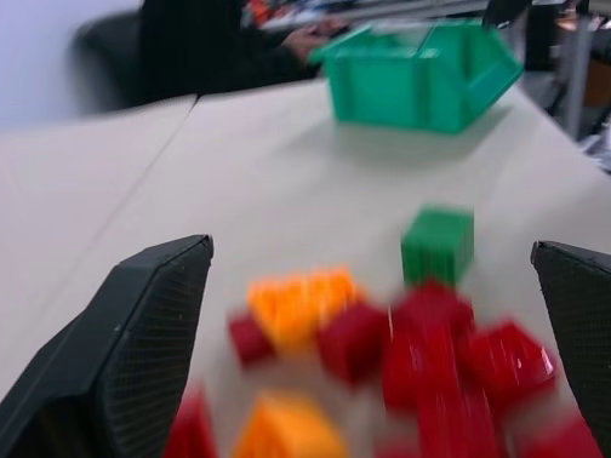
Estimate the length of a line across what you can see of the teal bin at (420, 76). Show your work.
Real size ≈ 18.6 cm
Edge pixels: (327, 80), (521, 73)
Size in pixels = sqrt((521 - 327)^2 + (80 - 73)^2) = 194 px
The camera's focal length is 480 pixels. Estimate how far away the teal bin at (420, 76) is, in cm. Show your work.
Depth = focal length * real size / size in pixels = 480 * 18.6 / 194 = 46.0 cm
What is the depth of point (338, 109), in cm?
49.6
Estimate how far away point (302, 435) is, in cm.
16.2
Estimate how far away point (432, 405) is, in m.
0.176
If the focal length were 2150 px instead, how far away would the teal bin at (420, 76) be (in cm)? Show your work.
Depth = focal length * real size / size in pixels = 2150 * 18.6 / 194 = 206.1 cm
